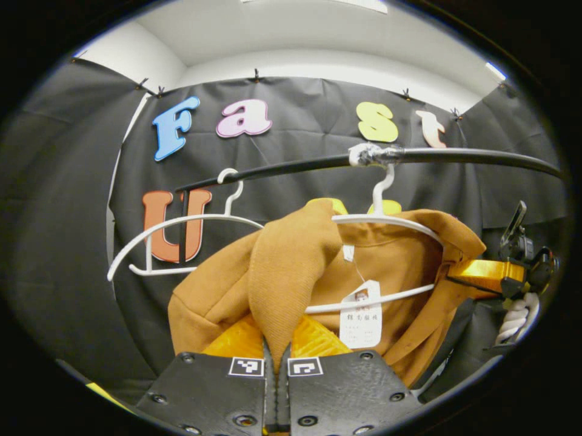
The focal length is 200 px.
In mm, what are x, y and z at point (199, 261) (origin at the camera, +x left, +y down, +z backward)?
(305, 167, -585)

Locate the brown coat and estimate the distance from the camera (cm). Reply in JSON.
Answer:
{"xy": [279, 272], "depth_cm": 11.6}

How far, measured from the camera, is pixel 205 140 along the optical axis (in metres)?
0.620

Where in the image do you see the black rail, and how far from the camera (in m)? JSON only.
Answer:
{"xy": [436, 156], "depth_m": 0.145}

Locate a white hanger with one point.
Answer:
(382, 218)

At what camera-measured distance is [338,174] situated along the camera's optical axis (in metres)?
0.615

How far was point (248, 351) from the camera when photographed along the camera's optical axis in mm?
75

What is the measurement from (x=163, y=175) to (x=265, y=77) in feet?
2.180

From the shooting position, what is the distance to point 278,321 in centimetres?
9.7

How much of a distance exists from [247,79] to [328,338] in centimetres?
99.4

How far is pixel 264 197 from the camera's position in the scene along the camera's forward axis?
1.996 feet

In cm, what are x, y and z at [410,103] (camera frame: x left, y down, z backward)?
(-56.7, -60.6, -62.3)

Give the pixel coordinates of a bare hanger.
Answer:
(206, 217)

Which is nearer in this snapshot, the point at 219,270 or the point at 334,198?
the point at 219,270

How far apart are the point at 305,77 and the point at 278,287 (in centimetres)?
94.5

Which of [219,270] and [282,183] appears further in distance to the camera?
[282,183]

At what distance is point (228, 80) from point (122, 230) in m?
0.883

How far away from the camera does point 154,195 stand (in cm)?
58.7

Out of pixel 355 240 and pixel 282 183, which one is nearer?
pixel 355 240

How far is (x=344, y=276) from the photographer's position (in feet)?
0.573

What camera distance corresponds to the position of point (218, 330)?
112mm
